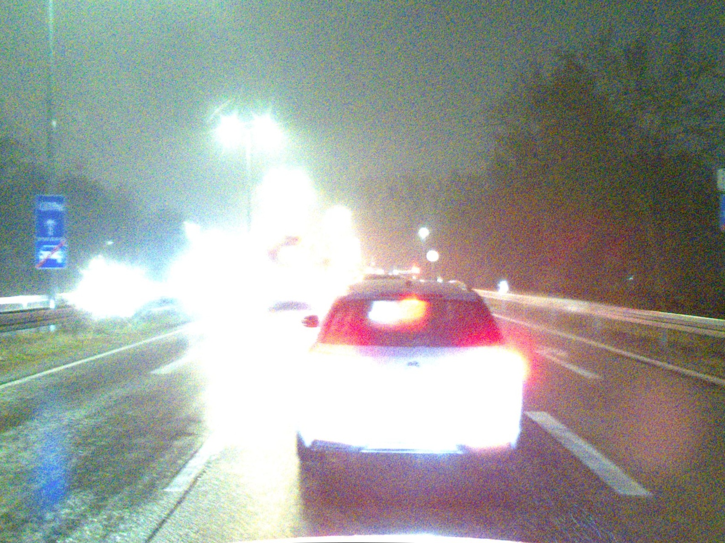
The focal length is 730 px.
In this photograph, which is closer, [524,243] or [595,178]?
[595,178]

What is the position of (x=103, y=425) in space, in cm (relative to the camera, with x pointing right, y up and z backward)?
(-263, -149, -738)

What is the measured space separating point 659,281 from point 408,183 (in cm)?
2363

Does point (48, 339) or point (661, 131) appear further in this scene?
point (661, 131)

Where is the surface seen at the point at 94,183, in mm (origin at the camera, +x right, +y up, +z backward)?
(-5815, 1836, -15764)

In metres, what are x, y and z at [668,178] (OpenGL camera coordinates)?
(10.04, 2.92, -24.19)

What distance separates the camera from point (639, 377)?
36.4ft

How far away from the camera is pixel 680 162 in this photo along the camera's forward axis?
26.7 meters

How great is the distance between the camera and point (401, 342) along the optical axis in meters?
5.11

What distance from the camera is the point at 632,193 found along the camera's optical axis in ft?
87.9

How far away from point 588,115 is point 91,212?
16.5m

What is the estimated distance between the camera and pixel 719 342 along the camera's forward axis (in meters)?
14.1

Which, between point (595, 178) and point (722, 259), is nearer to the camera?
point (595, 178)

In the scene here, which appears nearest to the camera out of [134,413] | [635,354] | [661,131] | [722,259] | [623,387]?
[134,413]

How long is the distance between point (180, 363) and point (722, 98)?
843 inches

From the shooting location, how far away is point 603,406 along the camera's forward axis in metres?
8.67

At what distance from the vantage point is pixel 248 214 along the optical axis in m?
45.0

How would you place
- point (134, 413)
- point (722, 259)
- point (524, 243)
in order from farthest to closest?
point (524, 243), point (722, 259), point (134, 413)

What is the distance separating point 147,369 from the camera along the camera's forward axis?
11701 mm

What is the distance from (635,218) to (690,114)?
368cm

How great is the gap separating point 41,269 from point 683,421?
1290cm

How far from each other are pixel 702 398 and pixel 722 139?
59.8 feet

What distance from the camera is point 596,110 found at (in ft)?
88.9
